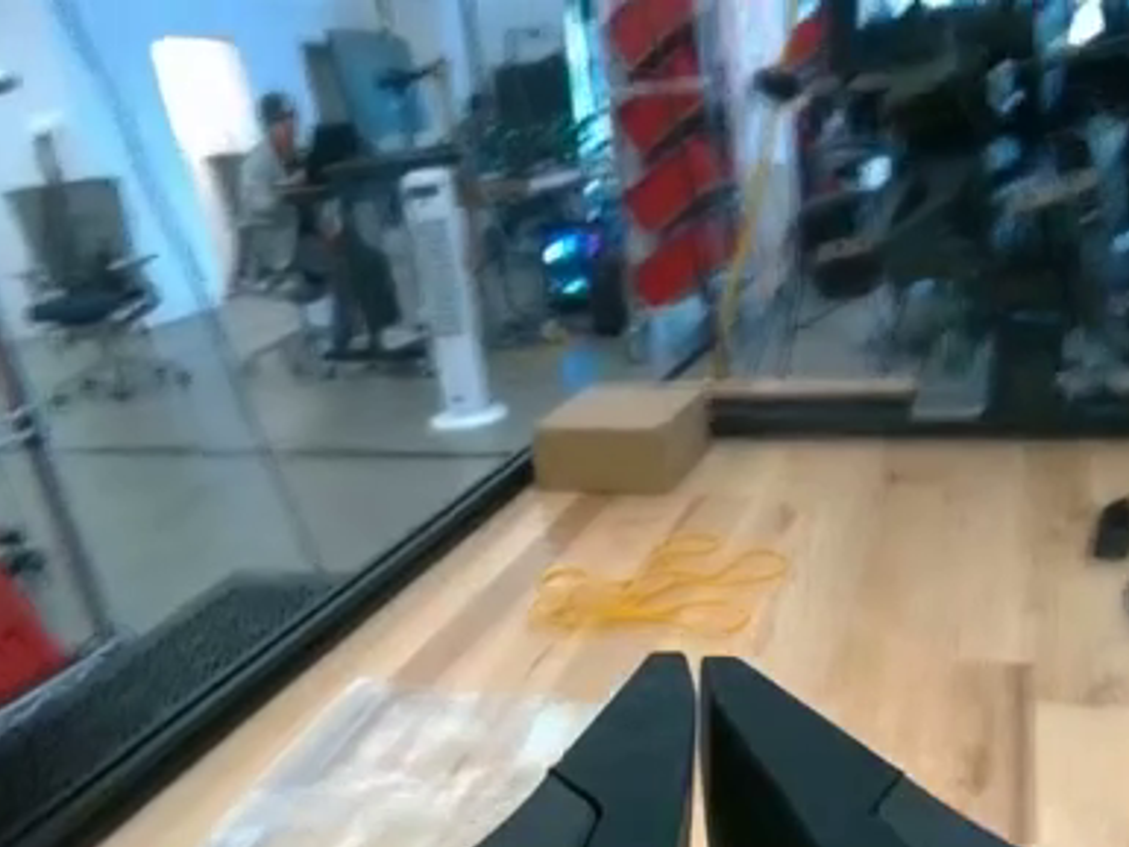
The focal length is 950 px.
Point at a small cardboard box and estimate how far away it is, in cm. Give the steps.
Pixel: (620, 441)
Opposite edges: (534, 443), (707, 438)
Size in pixels = sqrt((707 - 534)**2 + (443 - 438)**2) = 173 px
Actual size ~ 13.4 cm
Distance from the camera = focal length * actual size / size in pixels = 950 * 13.4 / 173 = 73.6 cm
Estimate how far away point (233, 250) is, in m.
4.549
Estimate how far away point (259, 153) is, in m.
4.450
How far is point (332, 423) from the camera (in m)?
4.067
